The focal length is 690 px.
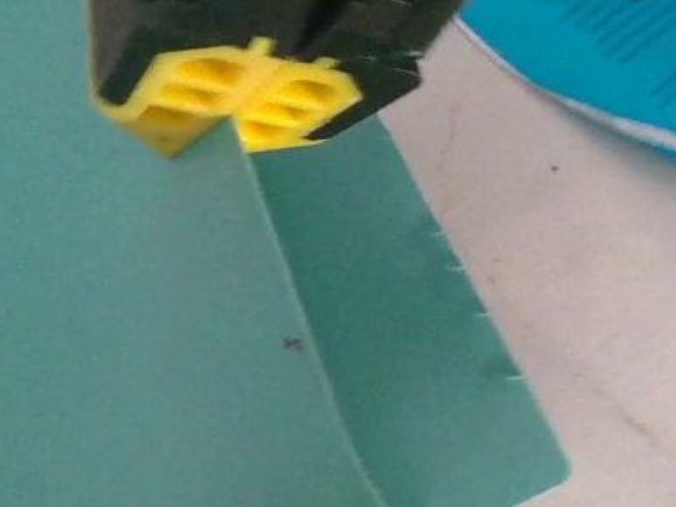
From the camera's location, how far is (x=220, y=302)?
14.0 centimetres

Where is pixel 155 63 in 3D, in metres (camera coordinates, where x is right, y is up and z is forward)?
(-0.029, 0.030, 0.112)

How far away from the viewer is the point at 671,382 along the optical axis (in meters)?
0.24

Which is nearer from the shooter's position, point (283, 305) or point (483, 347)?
point (283, 305)

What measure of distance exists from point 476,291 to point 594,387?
2.20 inches

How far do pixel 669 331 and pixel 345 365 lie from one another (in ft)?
0.40

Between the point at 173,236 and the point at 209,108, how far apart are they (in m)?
0.03

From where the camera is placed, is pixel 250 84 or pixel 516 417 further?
pixel 516 417

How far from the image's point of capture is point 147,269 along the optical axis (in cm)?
15.7

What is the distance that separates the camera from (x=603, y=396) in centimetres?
24.3

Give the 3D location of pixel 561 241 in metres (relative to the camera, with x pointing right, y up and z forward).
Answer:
(0.087, 0.004, 0.266)

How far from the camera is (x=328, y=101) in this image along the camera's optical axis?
0.13m

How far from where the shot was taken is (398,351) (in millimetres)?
258

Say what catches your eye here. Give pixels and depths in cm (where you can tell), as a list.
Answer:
- folder [56,349]
- sky-blue sheet [664,42]: 29.1 cm

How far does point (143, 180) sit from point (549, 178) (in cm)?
17.4

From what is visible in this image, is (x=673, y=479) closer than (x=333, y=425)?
No

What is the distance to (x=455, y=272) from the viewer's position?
26.7cm

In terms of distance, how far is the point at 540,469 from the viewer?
23.6cm
